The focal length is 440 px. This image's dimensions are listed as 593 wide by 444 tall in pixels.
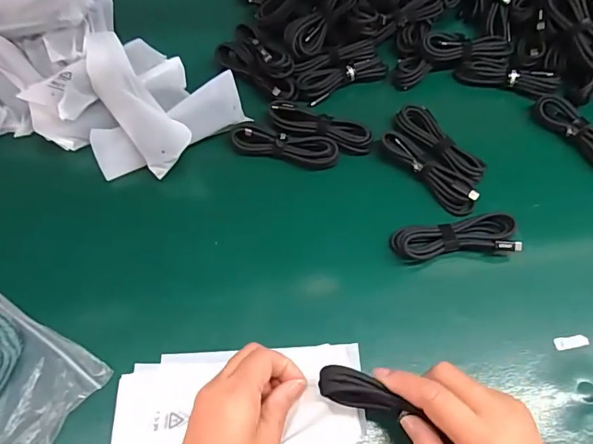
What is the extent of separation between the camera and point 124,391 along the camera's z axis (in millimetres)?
347

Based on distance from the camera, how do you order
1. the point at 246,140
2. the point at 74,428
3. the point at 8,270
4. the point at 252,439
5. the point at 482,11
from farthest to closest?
1. the point at 8,270
2. the point at 482,11
3. the point at 246,140
4. the point at 74,428
5. the point at 252,439

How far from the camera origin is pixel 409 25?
52.5 cm

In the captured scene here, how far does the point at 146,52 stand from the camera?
1.691 ft

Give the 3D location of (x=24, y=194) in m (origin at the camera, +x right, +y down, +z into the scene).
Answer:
(-0.414, -0.042, 0.693)

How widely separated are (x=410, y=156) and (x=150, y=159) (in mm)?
254

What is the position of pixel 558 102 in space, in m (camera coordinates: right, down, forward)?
(0.283, -0.129, 0.465)

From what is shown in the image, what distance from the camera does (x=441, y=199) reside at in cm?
43.2

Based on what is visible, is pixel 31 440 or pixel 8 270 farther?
pixel 8 270

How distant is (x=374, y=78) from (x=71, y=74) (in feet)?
1.044

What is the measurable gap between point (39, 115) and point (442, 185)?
40.3cm

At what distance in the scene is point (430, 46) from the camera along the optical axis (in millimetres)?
490

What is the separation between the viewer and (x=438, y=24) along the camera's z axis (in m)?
0.575

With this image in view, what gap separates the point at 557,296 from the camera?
38.6cm

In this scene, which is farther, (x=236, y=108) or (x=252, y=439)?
(x=236, y=108)

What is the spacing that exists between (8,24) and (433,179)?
49.5 centimetres

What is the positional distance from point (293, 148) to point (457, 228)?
0.178 metres

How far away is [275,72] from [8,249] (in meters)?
0.504

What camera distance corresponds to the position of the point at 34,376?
36.1 cm

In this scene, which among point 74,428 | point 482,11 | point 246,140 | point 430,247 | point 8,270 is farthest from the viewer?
point 8,270

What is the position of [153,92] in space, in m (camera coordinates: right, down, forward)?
(-0.147, -0.134, 0.464)

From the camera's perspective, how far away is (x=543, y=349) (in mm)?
363

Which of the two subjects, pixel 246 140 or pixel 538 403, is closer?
pixel 538 403
